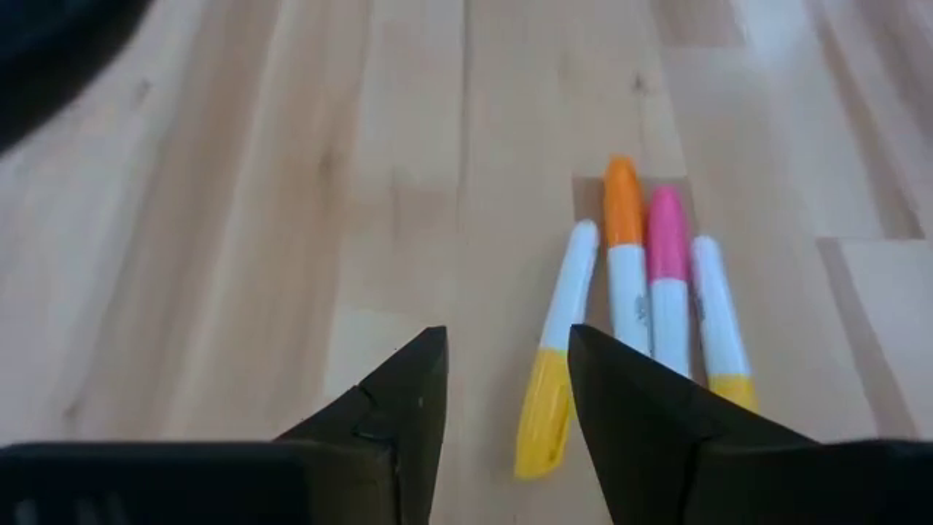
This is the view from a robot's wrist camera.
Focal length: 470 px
Estimate the pink cap seen at [668, 257]'s real width, not how big it looks in the image. Answer in cm. Number only. 1.3
The pink cap seen at [668, 257] from the yellow cap seen at [545, 410], distance? Answer in cm. Number only. 6.7
Give me the range from the camera to the yellow cap seen at [545, 410]. Answer in cm. Number only. 14.0
